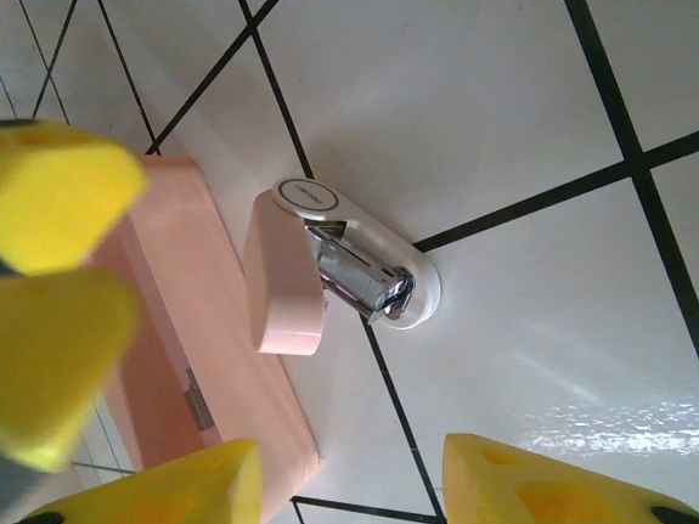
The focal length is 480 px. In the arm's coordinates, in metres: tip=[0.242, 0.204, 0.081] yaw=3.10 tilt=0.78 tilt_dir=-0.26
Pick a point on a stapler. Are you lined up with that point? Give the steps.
Stapler: at (286, 292)
Spot straight below the gripper: (515, 347)
Gap right in the image ≈ -0.039 m
Gap up in the image ≈ 0.022 m
Image right, in the arm's axes = (cos(yaw), sin(yaw)) = (cos(3.10), sin(3.10)) = (-0.999, 0.042)
Image up, in the arm's axes = (-sin(yaw), cos(yaw)) = (-0.042, -0.999)
Move = gap right * image right + gap up * image up = -0.039 * (-0.999, 0.042) + 0.022 * (-0.042, -0.999) = (0.038, -0.024) m
Goal = tip + move = (0.242, 0.204) + (0.038, -0.024) = (0.280, 0.180) m
Distance to move = sqrt(0.038^2 + (-0.024)^2) = 0.045 m
Lined up (within 0.02 m)? 0.045 >= 0.02, so no
